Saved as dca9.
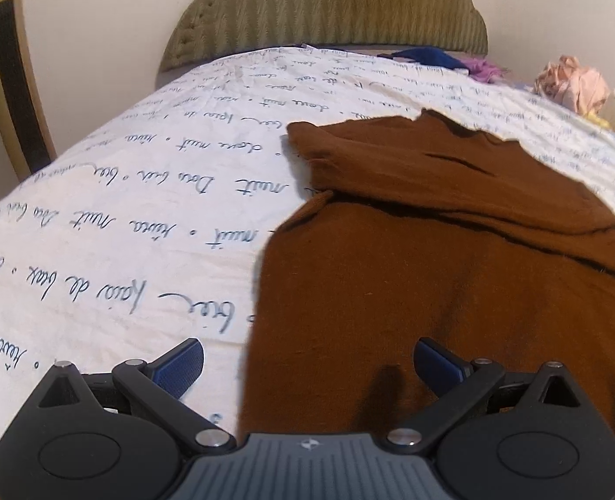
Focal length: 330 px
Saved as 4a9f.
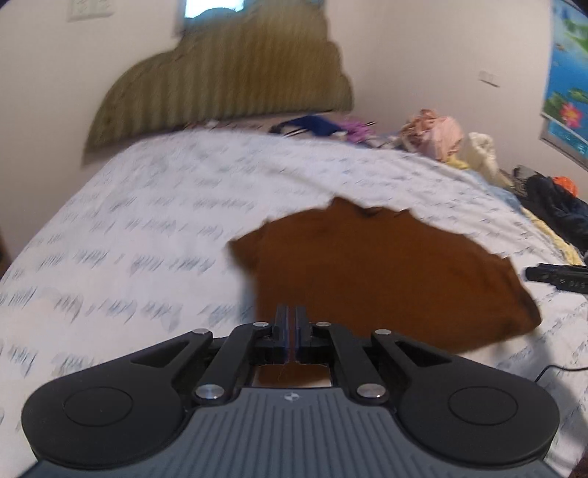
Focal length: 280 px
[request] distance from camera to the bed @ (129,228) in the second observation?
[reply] Approx. 30.7 centimeters.
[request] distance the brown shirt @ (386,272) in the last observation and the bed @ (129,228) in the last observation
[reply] Approx. 33.1 centimeters.
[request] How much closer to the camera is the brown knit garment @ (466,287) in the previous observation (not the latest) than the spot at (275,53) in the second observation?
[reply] 100.4 centimeters.
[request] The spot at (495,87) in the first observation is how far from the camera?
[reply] Approx. 65.6 centimeters.
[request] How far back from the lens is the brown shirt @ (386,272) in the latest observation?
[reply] Approx. 32.7 centimeters.
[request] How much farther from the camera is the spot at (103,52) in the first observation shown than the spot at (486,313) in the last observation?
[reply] 44.0 centimeters.
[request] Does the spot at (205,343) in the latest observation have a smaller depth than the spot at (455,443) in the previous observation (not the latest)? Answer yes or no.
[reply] No.
